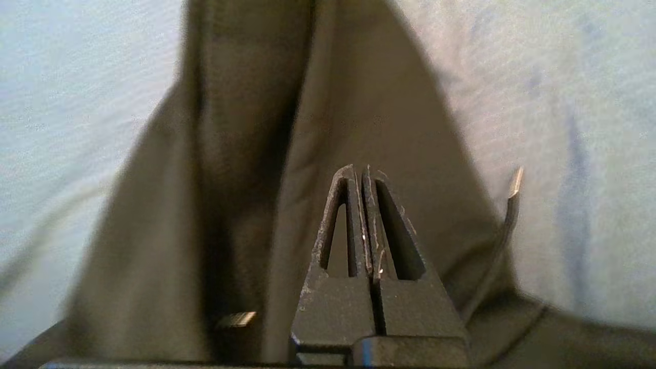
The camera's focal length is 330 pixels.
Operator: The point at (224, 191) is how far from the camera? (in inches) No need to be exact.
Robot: approximately 7 inches
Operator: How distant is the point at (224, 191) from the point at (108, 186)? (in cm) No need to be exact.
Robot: approximately 11 centimeters
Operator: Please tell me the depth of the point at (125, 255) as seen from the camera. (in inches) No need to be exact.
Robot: approximately 7 inches
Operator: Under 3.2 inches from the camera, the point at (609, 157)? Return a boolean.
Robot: false
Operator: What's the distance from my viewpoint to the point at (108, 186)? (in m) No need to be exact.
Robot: approximately 0.23 meters
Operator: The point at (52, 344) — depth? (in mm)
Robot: approximately 169 millimeters
